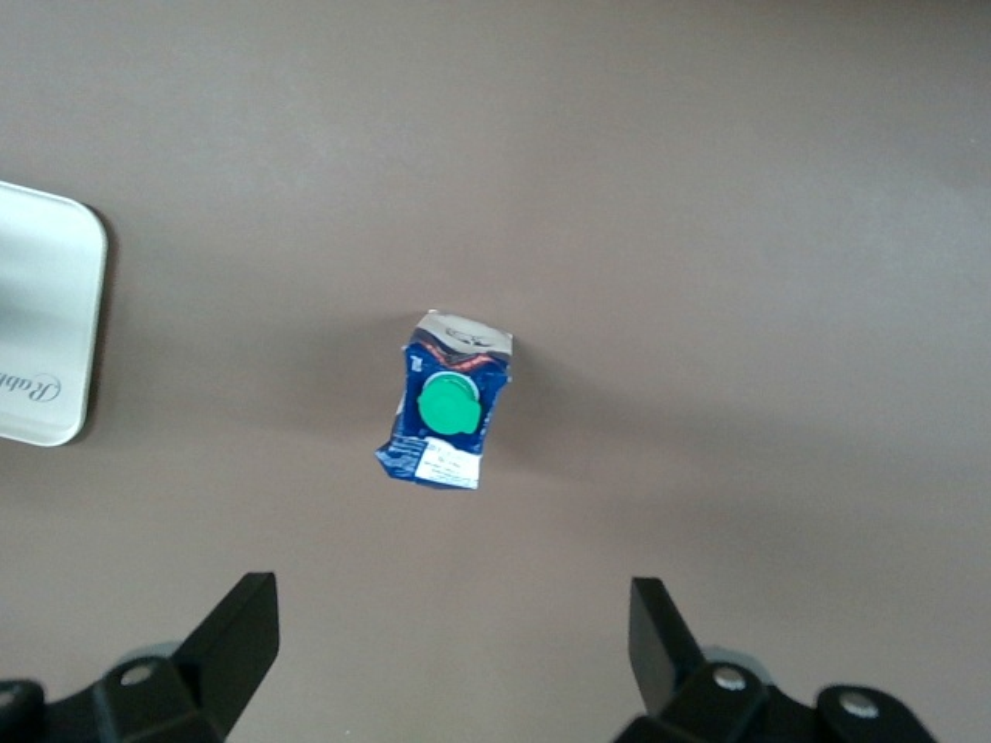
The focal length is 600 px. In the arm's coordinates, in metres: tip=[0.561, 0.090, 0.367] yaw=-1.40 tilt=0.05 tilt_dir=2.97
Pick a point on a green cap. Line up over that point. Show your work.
Green cap: pixel (449, 406)
Going straight down, the gripper lands at: (482, 429)
Gap right in the image ≈ -0.018 m
Gap up in the image ≈ 0.014 m
Image right, in the arm's axes = (cos(yaw), sin(yaw)) = (cos(-1.40), sin(-1.40)) = (0.170, -0.985)
Image up, in the arm's axes = (-sin(yaw), cos(yaw)) = (0.985, 0.170)
Move = gap right × image right + gap up × image up = -0.018 × (0.170, -0.985) + 0.014 × (0.985, 0.170) = (0.011, 0.020) m
Target = tip + move = (0.561, 0.090) + (0.011, 0.020) = (0.572, 0.110) m
Distance to move = √(0.011² + 0.020²) = 0.023 m
Lined up already (within 0.02 m)? 0.023 ≥ 0.02, so no
